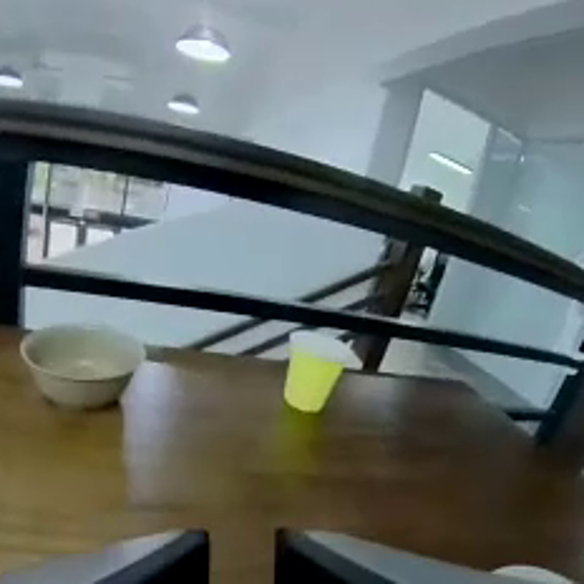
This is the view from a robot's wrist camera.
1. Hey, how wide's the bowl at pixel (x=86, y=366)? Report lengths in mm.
I'd put it at 111 mm.
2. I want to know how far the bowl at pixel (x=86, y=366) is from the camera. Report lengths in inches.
The camera is 16.1 in from the bowl at pixel (x=86, y=366).
